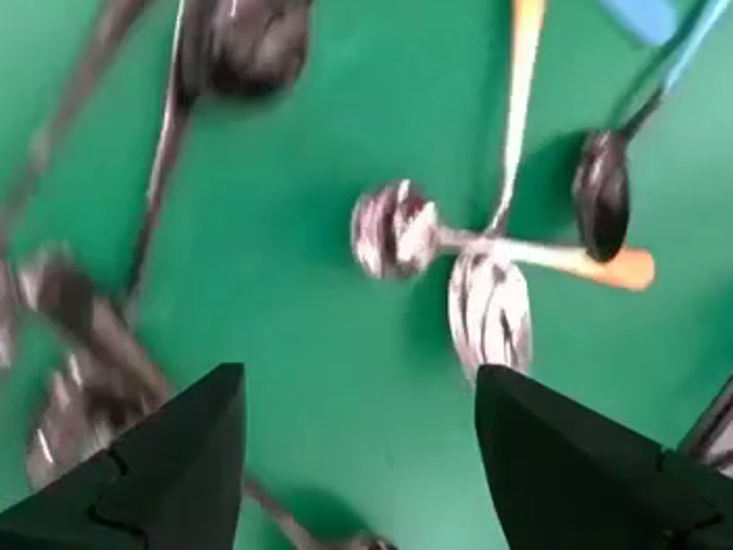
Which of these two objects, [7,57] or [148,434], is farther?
[7,57]

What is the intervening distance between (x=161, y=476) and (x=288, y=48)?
17.1cm

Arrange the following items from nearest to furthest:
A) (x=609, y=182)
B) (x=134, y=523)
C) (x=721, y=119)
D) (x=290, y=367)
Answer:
(x=134, y=523), (x=290, y=367), (x=609, y=182), (x=721, y=119)

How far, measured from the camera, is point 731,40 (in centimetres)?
32.8

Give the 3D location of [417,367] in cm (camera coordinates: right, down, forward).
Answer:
(1.9, 3.6, 26.5)

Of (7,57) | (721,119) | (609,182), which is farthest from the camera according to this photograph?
(721,119)

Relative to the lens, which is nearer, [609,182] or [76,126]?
[76,126]

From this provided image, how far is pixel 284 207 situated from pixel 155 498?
17.1 cm

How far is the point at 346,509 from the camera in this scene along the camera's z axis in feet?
0.847

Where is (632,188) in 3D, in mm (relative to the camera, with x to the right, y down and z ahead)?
(116, -38, 310)

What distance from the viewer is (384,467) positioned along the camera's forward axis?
0.264 metres

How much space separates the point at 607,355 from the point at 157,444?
0.915ft

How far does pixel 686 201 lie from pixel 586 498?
0.946 feet

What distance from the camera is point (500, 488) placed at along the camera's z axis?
0.324 ft

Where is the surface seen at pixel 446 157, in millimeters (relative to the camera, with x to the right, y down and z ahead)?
(29, -44, 258)

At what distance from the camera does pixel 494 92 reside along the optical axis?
0.265 m

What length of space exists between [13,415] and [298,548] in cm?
11.6

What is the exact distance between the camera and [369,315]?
9.85 inches

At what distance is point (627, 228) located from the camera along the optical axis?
0.290 meters

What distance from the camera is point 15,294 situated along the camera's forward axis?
18.6 cm

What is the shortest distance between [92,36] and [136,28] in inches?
0.52

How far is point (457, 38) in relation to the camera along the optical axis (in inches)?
9.94
